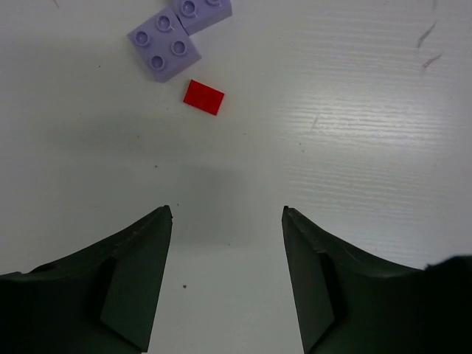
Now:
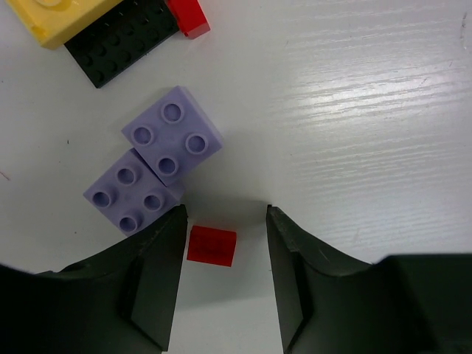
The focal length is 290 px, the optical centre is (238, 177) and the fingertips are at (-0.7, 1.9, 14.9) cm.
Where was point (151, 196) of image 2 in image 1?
[178, 42]
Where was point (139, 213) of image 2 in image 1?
[166, 56]
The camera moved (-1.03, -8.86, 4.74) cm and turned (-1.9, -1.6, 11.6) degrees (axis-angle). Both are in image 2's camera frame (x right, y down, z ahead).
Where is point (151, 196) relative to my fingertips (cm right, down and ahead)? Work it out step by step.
Same point in image 1: (178, 42)
Lens distortion: small
With the camera's turn undone = (178, 42) rotated by (1.9, 1.6, -11.6) degrees = (158, 45)
Shift in y = 45 − 196 = -151 px
Pixels from centre = 45 − 177 = -132 px
Depth = (focal length × move down − pixels from centre × move ahead) ÷ shift = (290 × (-8.86) − (-132) × 4.74) ÷ (-151) = (-2569.4 − (-625.68)) ÷ (-151) = -1943.72 ÷ (-151) = 12.9 cm
Right of the camera = (x − centre x) × depth ÷ focal length = (151 − 238) × 12.9 ÷ 290 = -3.9 cm
Down from the camera = (y − centre y) × depth ÷ focal length = (196 − 177) × 12.9 ÷ 290 = 0.8 cm
Offset = (right, down, depth) − fingertips = (-3.9, 0.8, 12.9) − (-0.7, 1.9, 14.9) = (-3.2, -1.1, -2.0) cm
Between the fingers? no
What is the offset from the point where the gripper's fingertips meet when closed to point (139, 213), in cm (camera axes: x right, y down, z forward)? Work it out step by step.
Same point in image 1: (166, 56)
Lens distortion: small
With the camera's turn undone = (166, 56) rotated by (1.9, 1.6, -11.6) degrees = (150, 62)
Shift in y = 62 − 213 = -151 px
Pixels from centre = 62 − 177 = -115 px
Depth = (focal length × move down − pixels from centre × move ahead) ÷ shift = (290 × (-8.86) − (-115) × 4.74) ÷ (-151) = (-2569.4 − (-545.1)) ÷ (-151) = -2024.3 ÷ (-151) = 13.4 cm
Right of the camera = (x − centre x) × depth ÷ focal length = (139 − 238) × 13.4 ÷ 290 = -4.6 cm
Down from the camera = (y − centre y) × depth ÷ focal length = (213 − 177) × 13.4 ÷ 290 = 1.7 cm
Offset = (right, down, depth) − fingertips = (-4.6, 1.7, 13.4) − (-0.7, 1.9, 14.9) = (-3.9, -0.2, -1.5) cm
Between the fingers? maybe
